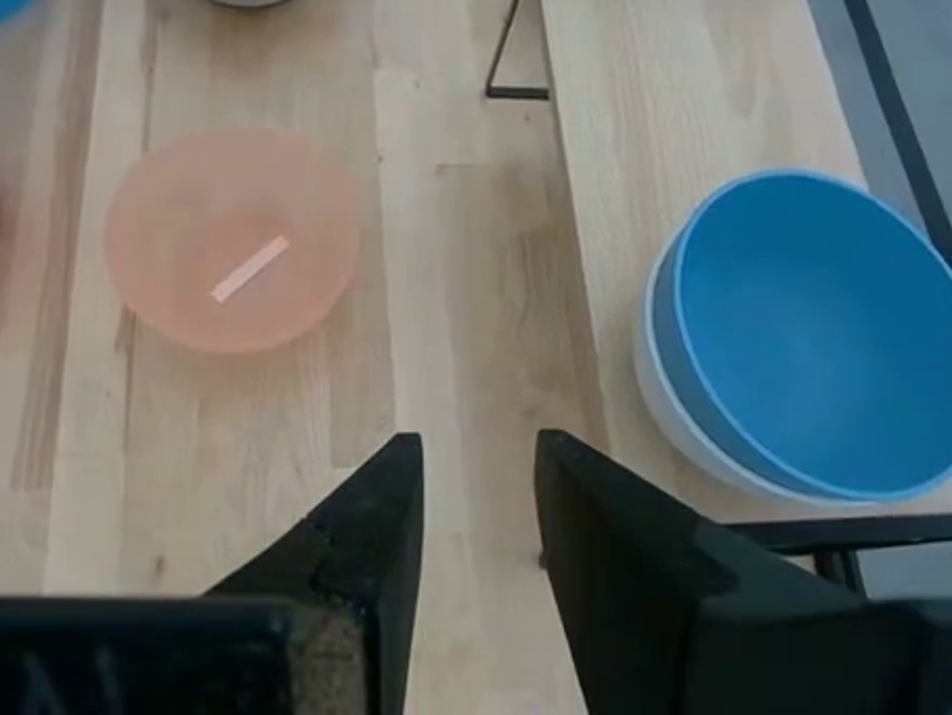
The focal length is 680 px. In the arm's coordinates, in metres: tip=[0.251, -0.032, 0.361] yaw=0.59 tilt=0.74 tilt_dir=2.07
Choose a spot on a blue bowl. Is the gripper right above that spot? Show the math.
Blue bowl: pixel (818, 338)
Spot straight below the gripper: (376, 574)
Gap right in the image ≈ 0.216 m
Gap up in the image ≈ 0.107 m
Image right, in the arm's axes = (cos(yaw), sin(yaw)) = (cos(0.59), sin(0.59)) = (0.831, 0.556)
Image up, in the arm's axes = (-sin(yaw), cos(yaw)) = (-0.556, 0.831)
Move = gap right × image right + gap up × image up = 0.216 × (0.831, 0.556) + 0.107 × (-0.556, 0.831) = (0.120, 0.209) m
Goal = tip + move = (0.251, -0.032) + (0.120, 0.209) = (0.371, 0.177) m
Length of the move = √(0.120² + 0.209²) = 0.241 m
Lined up (within 0.02 m)? 0.241 ≥ 0.02, so no
